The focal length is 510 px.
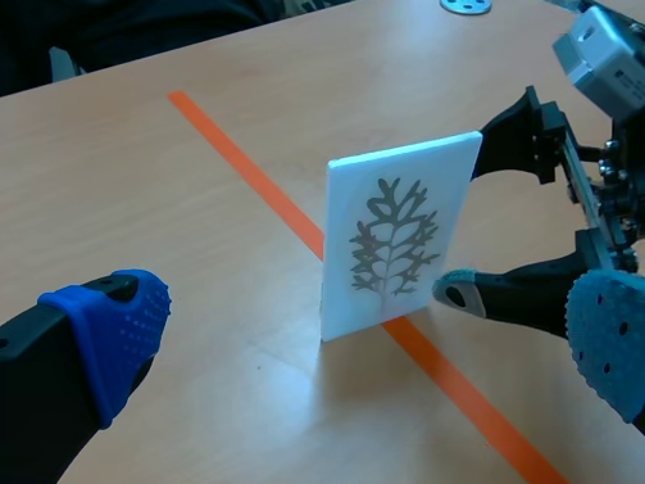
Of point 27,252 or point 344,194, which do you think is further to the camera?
point 27,252

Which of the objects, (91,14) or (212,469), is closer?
(212,469)

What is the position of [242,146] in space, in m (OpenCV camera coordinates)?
(-0.075, -0.089, 0.485)

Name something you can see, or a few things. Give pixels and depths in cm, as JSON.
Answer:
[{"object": "card", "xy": [396, 240], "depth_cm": 29.8}]

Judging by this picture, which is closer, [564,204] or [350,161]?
[350,161]

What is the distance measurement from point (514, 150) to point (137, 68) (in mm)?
446

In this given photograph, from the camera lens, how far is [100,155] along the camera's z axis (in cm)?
47.4

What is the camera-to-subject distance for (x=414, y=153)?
255mm

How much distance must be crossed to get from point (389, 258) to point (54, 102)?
41.8 centimetres

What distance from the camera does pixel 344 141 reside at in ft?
1.617

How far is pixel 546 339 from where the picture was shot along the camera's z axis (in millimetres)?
347

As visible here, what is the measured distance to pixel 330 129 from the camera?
0.505m

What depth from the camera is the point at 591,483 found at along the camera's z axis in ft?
0.928

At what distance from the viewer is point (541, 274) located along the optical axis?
0.795ft

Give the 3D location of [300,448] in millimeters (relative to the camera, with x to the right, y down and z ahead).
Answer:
(-13, 124, 296)

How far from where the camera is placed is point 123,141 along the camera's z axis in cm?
48.8

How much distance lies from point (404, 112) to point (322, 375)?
1.013ft

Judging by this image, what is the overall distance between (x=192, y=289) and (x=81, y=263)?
0.093 m
